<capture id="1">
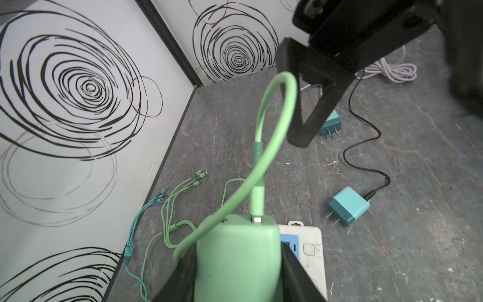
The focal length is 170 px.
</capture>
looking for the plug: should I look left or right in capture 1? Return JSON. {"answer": "right"}
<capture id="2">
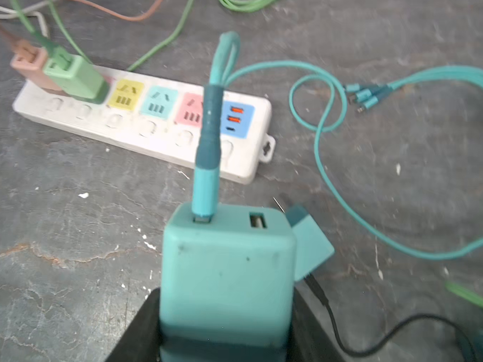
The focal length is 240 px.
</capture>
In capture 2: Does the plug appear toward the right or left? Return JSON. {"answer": "left"}
